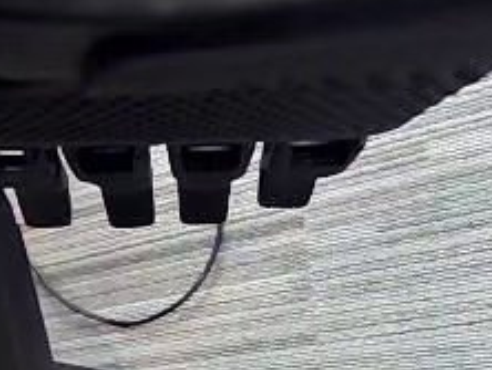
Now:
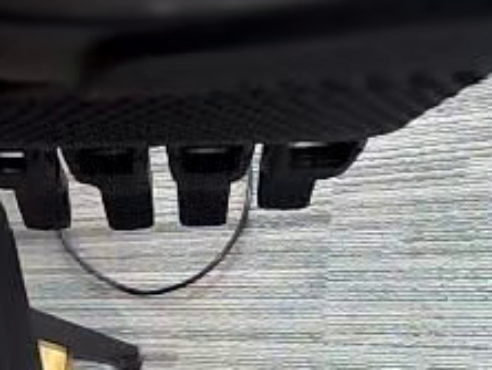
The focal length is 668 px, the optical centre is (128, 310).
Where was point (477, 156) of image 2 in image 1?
[434, 138]
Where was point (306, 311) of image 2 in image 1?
[297, 315]
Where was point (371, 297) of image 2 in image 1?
[357, 291]
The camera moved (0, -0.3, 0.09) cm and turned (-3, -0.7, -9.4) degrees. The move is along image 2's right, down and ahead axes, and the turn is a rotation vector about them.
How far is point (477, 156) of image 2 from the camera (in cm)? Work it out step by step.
Same point in image 1: (434, 138)
Lens distortion: small
Corrected for the turn = (434, 138) rotated by (3, 0.7, 9.4) degrees = (475, 154)
Shift in x = 475 − 477 = -2 px, too small to triangulate
Depth by eye ≈ 58.5 cm
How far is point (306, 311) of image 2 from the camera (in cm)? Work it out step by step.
Same point in image 1: (297, 315)
Lens distortion: small
Corrected for the turn = (297, 315) rotated by (3, 0.7, 9.4) degrees = (305, 308)
Shift in y = 308 − 311 = -3 px, too small to triangulate
Depth by eye ≈ 62.5 cm
